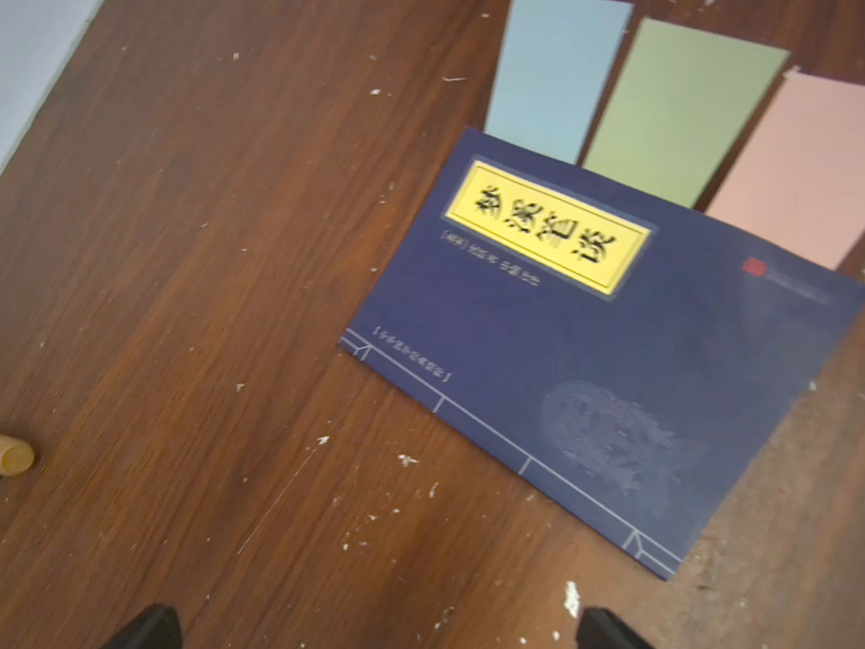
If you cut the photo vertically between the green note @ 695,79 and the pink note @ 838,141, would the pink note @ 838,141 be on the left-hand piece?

no

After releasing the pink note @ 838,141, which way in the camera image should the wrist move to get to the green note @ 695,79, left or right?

left

